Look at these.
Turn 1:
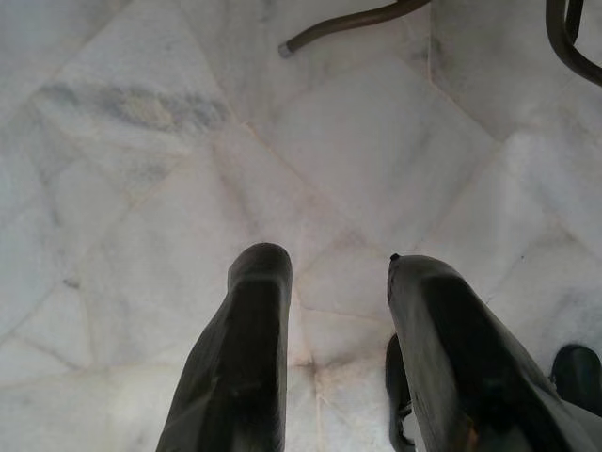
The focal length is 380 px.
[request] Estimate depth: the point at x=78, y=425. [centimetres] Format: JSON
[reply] {"value_cm": 67.9}
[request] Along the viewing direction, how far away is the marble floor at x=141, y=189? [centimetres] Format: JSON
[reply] {"value_cm": 71.9}
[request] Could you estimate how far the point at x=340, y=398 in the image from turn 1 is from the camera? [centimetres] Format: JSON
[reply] {"value_cm": 64.0}
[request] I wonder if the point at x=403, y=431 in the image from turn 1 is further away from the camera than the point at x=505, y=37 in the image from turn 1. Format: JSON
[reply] {"value": false}
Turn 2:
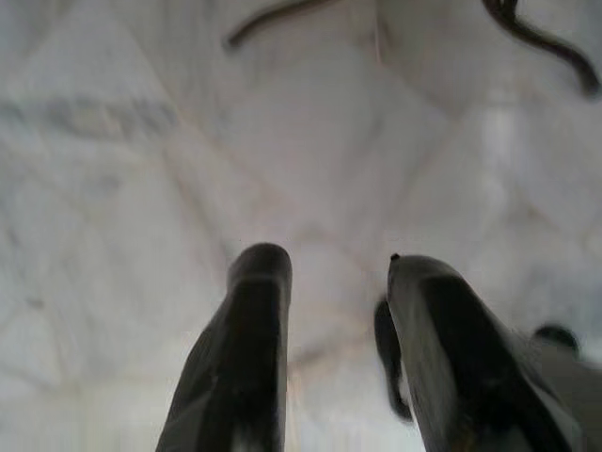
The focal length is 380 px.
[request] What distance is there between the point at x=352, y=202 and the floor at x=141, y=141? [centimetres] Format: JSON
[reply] {"value_cm": 41.1}
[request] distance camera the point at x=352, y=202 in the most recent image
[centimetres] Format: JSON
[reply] {"value_cm": 65.5}
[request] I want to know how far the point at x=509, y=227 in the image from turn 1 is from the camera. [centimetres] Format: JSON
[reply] {"value_cm": 66.0}
